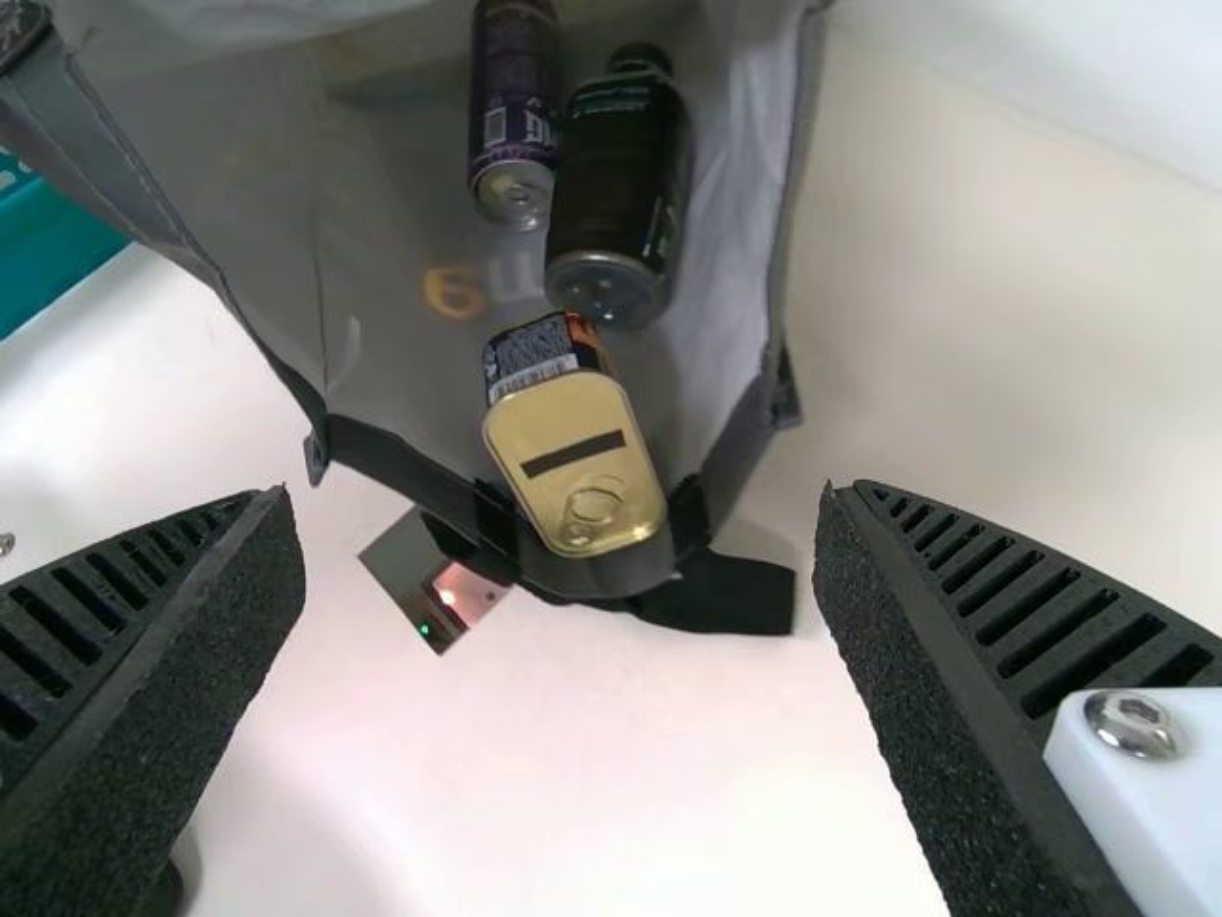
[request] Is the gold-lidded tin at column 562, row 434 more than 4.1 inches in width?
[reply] No.
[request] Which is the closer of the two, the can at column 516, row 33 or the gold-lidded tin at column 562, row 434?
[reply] The gold-lidded tin is nearer the lens.
